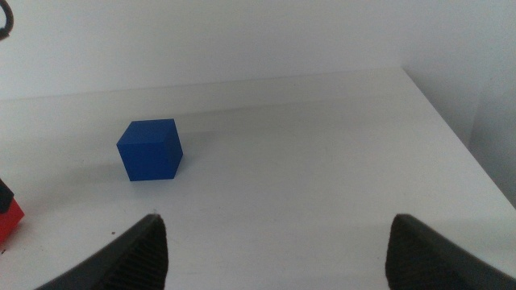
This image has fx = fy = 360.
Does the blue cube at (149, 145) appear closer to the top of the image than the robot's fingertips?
yes

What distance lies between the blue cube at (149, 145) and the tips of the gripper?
30.0 cm

